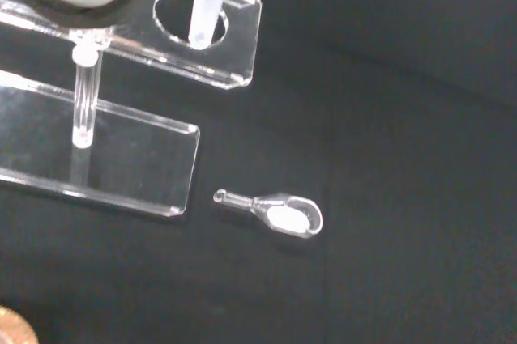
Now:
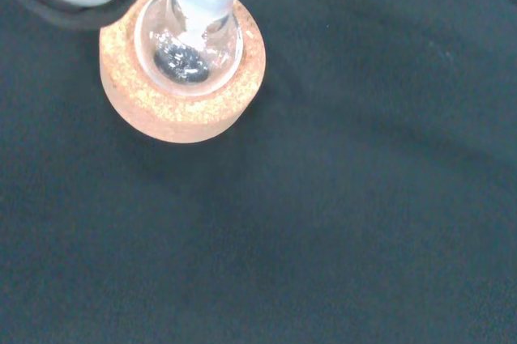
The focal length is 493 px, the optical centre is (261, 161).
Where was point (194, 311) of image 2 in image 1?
out of view
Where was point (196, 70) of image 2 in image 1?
out of view
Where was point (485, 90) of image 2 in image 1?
[251, 337]
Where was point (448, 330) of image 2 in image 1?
out of view
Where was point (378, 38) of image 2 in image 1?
[157, 309]
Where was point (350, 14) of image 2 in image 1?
[134, 293]
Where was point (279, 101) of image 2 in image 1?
out of view
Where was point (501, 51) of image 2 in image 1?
[266, 299]
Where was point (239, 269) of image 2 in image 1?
out of view
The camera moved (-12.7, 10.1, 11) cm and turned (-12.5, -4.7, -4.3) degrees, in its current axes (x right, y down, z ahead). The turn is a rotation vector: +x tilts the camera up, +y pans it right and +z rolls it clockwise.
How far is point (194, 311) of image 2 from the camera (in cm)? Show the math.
Same point in image 1: out of view, so can't triangulate
Depth by eye ≈ 23.4 cm
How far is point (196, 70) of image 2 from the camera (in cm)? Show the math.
Same point in image 1: out of view, so can't triangulate
Depth by eye ≈ 23.2 cm
